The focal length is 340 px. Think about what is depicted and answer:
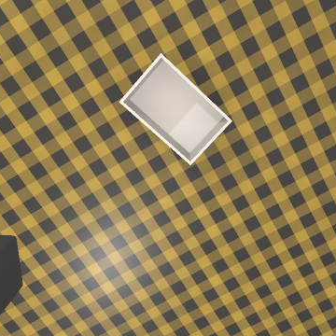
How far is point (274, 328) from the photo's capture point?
1.453ft

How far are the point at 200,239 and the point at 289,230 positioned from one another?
0.110 meters

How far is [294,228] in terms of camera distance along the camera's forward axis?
1.334ft

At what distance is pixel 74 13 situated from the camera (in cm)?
35.8

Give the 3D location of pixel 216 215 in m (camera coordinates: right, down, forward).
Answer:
(0.059, 0.058, 0.407)

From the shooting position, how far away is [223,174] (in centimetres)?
39.4

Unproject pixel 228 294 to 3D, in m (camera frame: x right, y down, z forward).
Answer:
(0.078, 0.161, 0.433)

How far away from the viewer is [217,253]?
41.9 cm

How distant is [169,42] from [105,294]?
312 millimetres

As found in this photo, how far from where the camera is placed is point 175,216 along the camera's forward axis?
0.409 meters

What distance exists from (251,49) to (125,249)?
27.2cm

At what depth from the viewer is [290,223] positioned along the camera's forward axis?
1.329 feet

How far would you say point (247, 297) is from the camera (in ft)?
1.420

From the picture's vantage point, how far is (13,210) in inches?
16.38

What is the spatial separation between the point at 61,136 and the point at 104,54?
101mm

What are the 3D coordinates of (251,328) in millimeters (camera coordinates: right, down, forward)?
(110, 211, 444)

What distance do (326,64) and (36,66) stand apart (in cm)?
30.8
